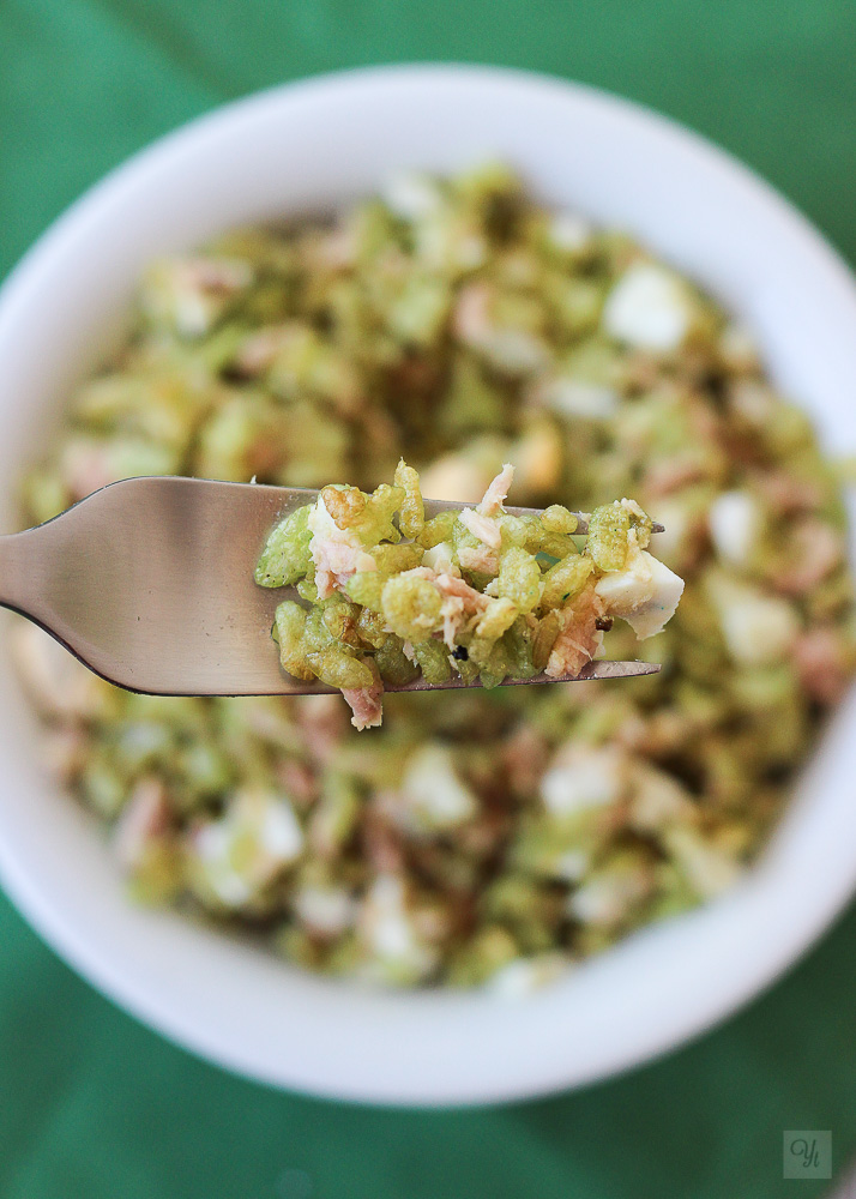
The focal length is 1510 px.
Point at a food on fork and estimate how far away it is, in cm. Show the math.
Pixel: (453, 589)
Edge pixels: (263, 585), (680, 582)
Apparent span = √((680 − 263)² + (585 − 582)²) = 417 px
True span ≈ 4.6 cm
Depth = focal length × true span / apparent span = 1510 × 4.6 / 417 = 16.7 cm
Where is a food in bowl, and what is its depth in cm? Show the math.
Pixel: (462, 767)
Edge pixels: (450, 180), (480, 983)
Apparent span = √((480 − 450)² + (983 − 180)²) = 804 px
True span ≈ 12.9 cm
Depth = focal length × true span / apparent span = 1510 × 12.9 / 804 = 24.2 cm
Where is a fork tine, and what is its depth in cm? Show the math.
Pixel: (584, 675)
Edge pixels: (385, 690), (658, 668)
Apparent span = √((658 − 385)² + (690 − 668)²) = 274 px
True span ≈ 3.2 cm
Depth = focal length × true span / apparent span = 1510 × 3.2 / 274 = 17.6 cm
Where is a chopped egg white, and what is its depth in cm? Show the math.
Pixel: (649, 308)
Edge pixels: (610, 293), (691, 325)
Apparent span = √((691 − 610)² + (325 − 293)²) = 87 px
True span ≈ 1.4 cm
Depth = focal length × true span / apparent span = 1510 × 1.4 / 87 = 24.3 cm
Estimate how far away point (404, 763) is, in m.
0.238
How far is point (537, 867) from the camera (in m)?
0.242
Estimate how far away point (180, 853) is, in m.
0.241
